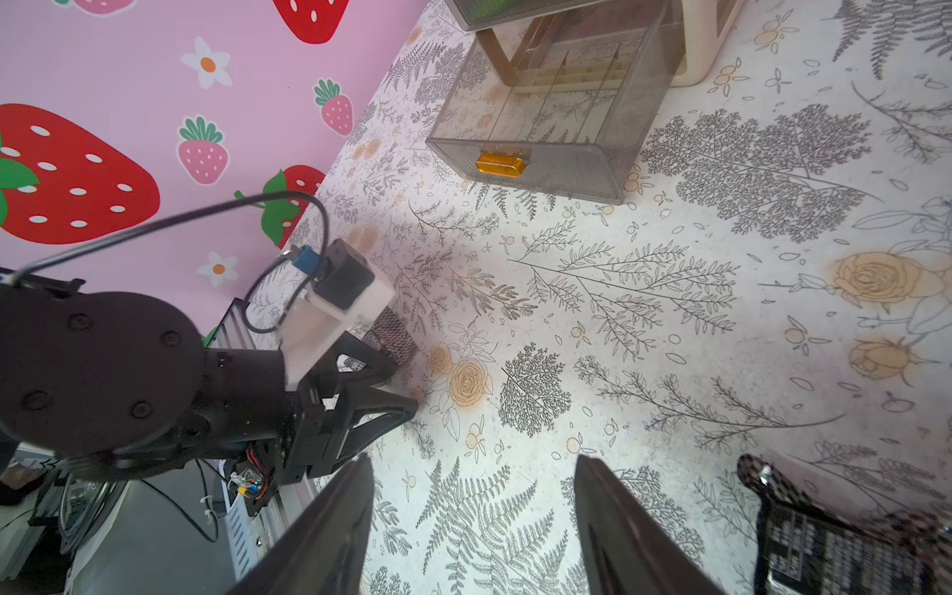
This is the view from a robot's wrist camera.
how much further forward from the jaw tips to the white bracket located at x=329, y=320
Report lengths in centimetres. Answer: 12.6
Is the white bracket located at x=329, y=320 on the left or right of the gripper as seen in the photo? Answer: left
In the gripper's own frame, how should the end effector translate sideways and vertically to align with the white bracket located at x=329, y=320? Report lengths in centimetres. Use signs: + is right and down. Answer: (-9.4, 2.6)
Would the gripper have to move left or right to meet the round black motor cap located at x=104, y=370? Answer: left
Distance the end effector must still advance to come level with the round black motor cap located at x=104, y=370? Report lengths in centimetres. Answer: 5.0
